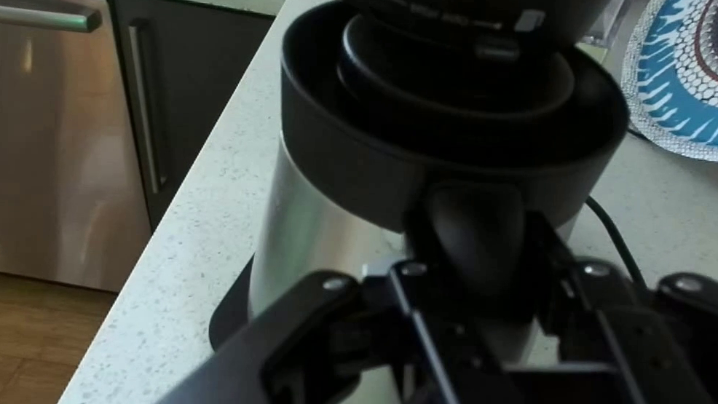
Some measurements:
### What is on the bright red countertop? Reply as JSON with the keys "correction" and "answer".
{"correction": "The countertop is not red; it is whitish with small speckles.", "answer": "A silver and black pot-like container stands on it, and a blue and white patterned round item is at the upper right."}

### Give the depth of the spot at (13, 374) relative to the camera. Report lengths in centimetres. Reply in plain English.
Close to 119.9 cm.

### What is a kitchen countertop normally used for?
Preparing food and holding kitchen items

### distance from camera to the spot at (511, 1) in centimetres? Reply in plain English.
About 16.0 cm.

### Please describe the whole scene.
A silver container with a black top and handle stands on a pale speckled counter, with black gripper jaws reaching toward its handle. A round blue and white patterned item is at the upper right, near a black cable. At the left are a shiny metallic front and a dark panel with bar handles, above a wood-look floor.

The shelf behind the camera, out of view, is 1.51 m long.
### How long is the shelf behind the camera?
1.51 m

